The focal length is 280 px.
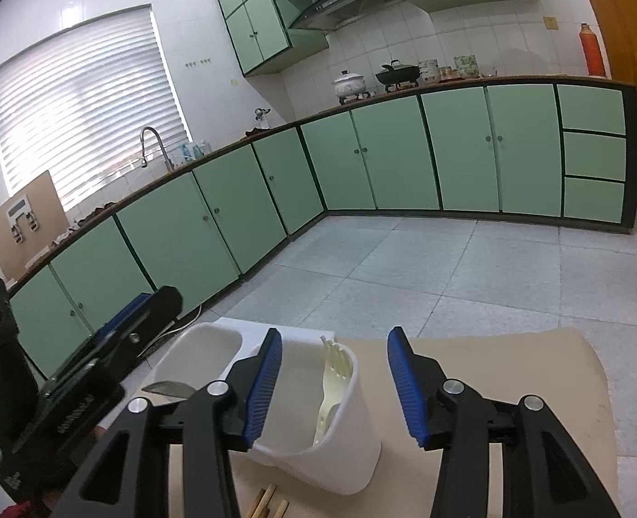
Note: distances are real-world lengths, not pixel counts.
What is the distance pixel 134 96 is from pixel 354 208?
182.4cm

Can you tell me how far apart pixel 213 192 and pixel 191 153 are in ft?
2.066

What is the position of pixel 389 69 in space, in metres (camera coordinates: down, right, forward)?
(-1.101, 0.395, 1.322)

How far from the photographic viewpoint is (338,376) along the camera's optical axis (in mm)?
143

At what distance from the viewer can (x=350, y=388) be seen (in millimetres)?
120

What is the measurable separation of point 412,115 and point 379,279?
886 mm

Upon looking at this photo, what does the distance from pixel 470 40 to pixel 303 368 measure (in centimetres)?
199.7

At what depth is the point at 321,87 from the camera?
2.101 metres

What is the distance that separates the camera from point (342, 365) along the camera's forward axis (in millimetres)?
142

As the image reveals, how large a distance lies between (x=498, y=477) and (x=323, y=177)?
1.991 meters

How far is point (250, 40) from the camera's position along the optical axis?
66.58 inches

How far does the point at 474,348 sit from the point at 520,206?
132.8 centimetres

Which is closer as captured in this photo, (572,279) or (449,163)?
(572,279)

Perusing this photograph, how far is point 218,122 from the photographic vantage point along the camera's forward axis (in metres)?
1.910

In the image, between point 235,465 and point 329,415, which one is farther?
point 235,465

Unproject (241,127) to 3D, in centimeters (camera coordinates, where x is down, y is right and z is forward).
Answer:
(-107.4, -63.8, 206.4)

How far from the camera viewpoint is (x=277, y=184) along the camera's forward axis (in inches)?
69.89

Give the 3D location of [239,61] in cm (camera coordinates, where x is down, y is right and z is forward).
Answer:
(-168.0, -70.4, 190.2)

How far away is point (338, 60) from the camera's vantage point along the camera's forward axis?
1840 millimetres

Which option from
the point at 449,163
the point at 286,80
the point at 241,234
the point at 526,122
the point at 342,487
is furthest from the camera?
the point at 286,80

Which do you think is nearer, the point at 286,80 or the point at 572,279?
the point at 572,279

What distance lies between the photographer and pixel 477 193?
4.255 feet

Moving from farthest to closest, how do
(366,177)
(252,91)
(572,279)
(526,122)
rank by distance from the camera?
(252,91)
(366,177)
(526,122)
(572,279)
